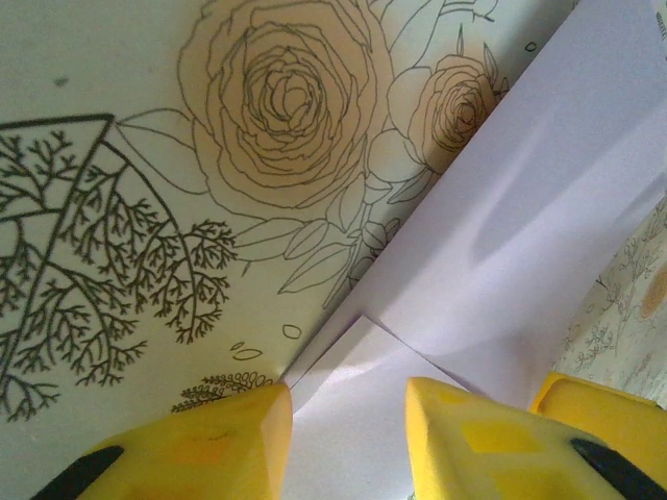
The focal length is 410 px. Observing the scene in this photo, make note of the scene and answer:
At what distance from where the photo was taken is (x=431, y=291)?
0.108 metres

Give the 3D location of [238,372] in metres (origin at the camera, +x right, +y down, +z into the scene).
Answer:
(-0.020, 0.025, 0.083)

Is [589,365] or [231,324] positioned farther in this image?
[589,365]

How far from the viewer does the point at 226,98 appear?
6.3 centimetres

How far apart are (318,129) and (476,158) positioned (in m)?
0.046

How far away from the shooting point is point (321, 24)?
0.221ft

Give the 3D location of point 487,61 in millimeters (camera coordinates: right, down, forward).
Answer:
(34, -43, 92)

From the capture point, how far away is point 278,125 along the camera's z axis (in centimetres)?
6.9

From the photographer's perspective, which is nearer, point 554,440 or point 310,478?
point 554,440

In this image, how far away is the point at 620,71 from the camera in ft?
0.393

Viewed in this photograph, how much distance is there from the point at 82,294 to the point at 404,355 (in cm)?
7.9

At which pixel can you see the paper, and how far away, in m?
(521, 208), 0.118 m

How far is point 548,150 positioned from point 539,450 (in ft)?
0.279

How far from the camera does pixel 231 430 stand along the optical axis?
0.069m

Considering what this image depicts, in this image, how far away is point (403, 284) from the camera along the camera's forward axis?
101 mm

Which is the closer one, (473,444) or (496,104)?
(473,444)

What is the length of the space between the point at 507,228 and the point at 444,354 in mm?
42

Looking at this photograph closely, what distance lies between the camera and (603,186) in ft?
0.467
